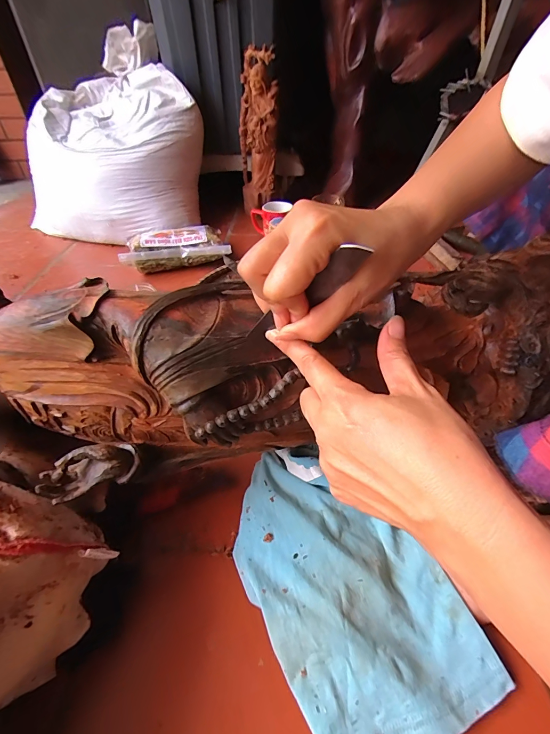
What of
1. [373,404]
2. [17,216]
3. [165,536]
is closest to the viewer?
[373,404]

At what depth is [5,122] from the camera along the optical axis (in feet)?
4.197

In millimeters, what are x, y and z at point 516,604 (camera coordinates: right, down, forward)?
(95, 93, 134)

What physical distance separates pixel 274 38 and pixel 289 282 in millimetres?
976

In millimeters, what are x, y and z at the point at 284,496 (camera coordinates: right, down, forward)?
(10, 136, 360)

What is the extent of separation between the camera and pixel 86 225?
0.879 meters

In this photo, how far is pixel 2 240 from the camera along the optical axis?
0.954 metres

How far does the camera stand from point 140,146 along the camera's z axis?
32.26 inches

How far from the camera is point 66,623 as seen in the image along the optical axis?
10.38 inches

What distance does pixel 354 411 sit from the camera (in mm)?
184

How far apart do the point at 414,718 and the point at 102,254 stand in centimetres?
99.9

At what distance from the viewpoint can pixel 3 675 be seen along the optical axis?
0.229 meters

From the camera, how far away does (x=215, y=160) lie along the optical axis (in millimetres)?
1016

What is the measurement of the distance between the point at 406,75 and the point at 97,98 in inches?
33.10

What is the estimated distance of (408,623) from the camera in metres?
0.308

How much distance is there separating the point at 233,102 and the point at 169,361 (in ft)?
3.290

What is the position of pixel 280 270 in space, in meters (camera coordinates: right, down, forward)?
(0.003, -0.054, 0.192)

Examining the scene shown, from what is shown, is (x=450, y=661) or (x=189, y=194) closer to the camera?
(x=450, y=661)

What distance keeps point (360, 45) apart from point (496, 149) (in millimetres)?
811

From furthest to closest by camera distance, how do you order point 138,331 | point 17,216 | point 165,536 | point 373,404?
point 17,216, point 165,536, point 138,331, point 373,404

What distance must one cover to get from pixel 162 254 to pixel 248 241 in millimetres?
257

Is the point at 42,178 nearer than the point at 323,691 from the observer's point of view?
No
